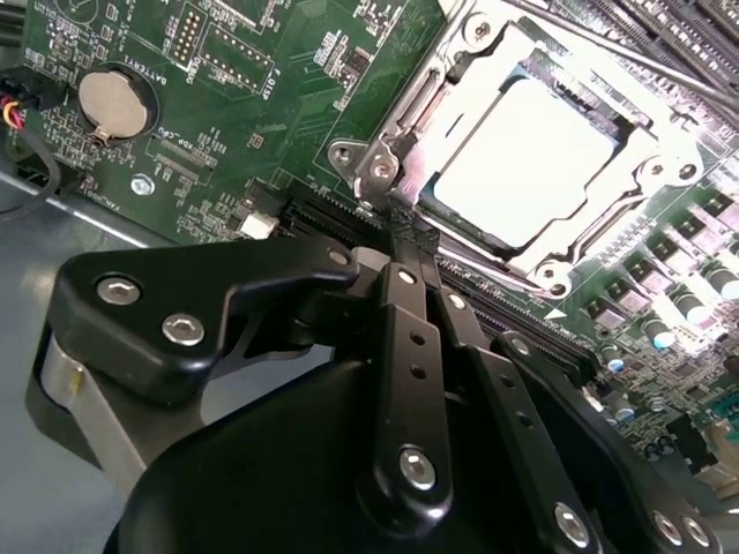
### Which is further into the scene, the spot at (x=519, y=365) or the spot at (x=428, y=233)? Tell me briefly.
The spot at (x=428, y=233) sits farther back.

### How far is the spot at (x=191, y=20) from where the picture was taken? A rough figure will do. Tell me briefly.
It's roughly 13 cm from the lens.

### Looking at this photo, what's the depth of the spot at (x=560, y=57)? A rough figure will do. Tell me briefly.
I'd estimate 12 cm.

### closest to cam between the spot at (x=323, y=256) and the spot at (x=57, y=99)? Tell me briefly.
Pretty sure it's the spot at (x=323, y=256).

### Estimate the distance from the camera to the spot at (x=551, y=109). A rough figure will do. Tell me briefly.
About 13 cm.

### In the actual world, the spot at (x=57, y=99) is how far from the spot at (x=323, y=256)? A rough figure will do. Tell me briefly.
Around 10 cm, point to point.

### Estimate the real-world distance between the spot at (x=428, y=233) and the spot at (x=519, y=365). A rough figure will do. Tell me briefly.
Close to 6 cm.

